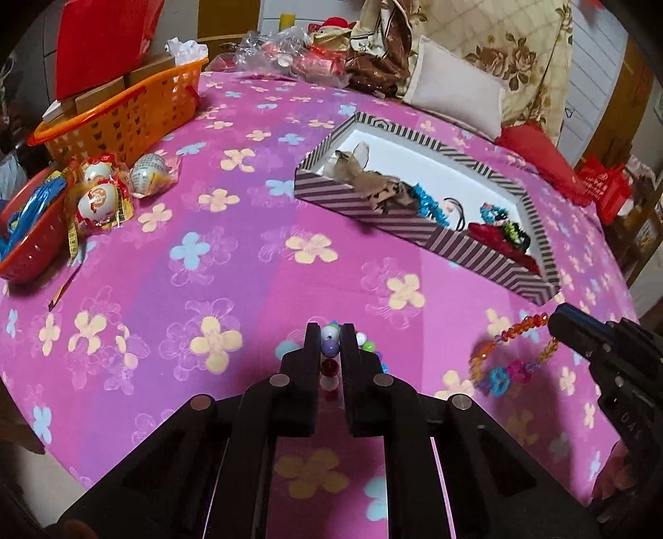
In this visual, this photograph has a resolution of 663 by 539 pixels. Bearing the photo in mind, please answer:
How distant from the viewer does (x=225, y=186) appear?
25.9 centimetres

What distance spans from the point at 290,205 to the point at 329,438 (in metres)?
0.215

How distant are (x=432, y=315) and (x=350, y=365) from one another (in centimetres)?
14.2

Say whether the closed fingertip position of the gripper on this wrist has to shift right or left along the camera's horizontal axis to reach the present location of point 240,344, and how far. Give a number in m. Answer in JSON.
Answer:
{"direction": "left", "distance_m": 0.061}

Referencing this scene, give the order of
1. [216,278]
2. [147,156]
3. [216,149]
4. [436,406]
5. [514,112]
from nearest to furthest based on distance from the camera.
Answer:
[436,406], [216,278], [147,156], [216,149], [514,112]

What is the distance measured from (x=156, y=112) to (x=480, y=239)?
48.4 centimetres

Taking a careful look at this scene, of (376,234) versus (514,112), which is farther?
(514,112)

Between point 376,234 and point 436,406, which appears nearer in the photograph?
point 436,406

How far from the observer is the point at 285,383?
3.05 inches

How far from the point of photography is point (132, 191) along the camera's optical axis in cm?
20.7

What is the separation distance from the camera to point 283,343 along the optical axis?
6.77 inches

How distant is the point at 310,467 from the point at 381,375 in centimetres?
10.0

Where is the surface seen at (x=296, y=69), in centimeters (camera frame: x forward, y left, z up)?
(64.0, 10.2, 66.3)

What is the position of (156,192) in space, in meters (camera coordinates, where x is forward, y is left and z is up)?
(0.229, 0.192, 0.089)

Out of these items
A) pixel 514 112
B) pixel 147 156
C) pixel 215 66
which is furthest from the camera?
pixel 514 112

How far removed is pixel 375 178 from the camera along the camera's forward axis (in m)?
0.216

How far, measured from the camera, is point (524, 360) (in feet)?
0.616

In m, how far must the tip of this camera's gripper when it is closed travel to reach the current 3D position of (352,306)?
0.070

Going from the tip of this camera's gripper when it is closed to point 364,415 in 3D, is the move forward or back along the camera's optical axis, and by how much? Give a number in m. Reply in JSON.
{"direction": "back", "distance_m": 0.062}

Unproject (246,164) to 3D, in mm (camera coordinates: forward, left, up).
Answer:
(281, 99, 131)

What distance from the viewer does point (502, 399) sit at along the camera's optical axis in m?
0.163

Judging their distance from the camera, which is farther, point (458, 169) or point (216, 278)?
point (458, 169)

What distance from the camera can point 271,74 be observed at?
578mm

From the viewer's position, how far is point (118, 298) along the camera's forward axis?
163 mm

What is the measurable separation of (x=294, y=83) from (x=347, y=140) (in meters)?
0.410

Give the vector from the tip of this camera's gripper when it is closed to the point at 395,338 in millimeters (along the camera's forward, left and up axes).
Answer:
(56, -52, -16)

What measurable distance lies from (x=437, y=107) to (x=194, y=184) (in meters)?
0.847
